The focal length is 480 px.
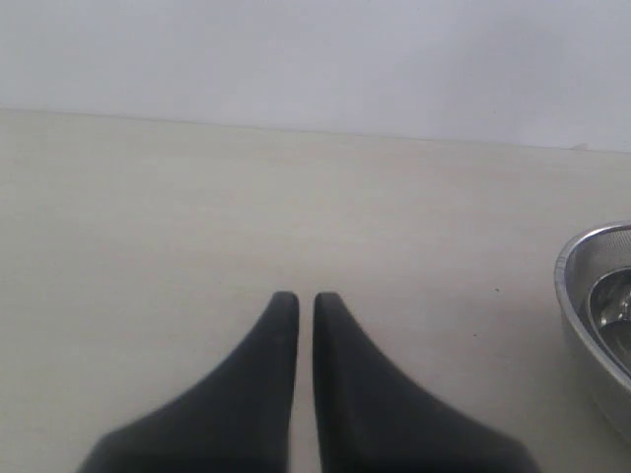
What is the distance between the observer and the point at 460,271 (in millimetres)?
436

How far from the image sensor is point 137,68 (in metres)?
0.643

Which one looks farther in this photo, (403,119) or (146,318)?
(403,119)

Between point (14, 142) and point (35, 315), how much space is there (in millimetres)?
332

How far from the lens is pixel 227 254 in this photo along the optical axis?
0.438 meters

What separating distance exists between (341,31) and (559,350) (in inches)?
17.09

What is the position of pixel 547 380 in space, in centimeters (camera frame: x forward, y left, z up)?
(33.7, -16.1, -11.4)

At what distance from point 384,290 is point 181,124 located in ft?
1.357

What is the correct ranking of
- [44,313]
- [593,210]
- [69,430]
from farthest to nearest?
[593,210]
[44,313]
[69,430]

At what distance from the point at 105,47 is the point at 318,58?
0.903ft

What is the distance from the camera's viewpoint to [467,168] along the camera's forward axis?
24.23 inches

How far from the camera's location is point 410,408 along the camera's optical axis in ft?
0.218

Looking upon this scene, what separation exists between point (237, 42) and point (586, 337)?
0.514 metres

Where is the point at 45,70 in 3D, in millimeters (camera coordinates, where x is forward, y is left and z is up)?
(650, 355, 191)

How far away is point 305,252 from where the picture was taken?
0.446 m

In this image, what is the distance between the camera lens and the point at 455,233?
0.488 m

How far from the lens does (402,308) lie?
1.280 feet

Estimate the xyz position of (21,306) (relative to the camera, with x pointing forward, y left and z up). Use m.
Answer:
(0.370, 0.221, -0.070)

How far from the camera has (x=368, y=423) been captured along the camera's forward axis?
6.1 centimetres

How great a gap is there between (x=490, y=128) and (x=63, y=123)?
22.84 inches

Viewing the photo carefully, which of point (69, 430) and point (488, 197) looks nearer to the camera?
point (69, 430)

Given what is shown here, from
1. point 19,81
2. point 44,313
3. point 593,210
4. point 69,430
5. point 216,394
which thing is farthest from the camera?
point 19,81

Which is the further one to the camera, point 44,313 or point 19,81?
point 19,81
